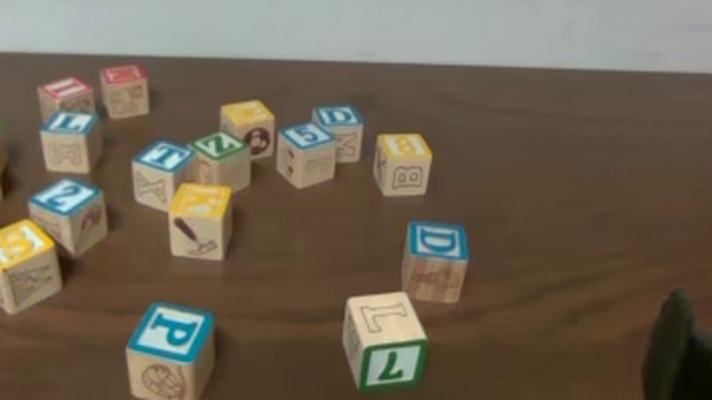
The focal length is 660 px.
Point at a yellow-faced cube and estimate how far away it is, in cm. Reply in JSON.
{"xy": [203, 202], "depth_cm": 36.4}
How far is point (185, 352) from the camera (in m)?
0.27
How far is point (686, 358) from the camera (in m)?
0.09
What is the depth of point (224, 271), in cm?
36.4
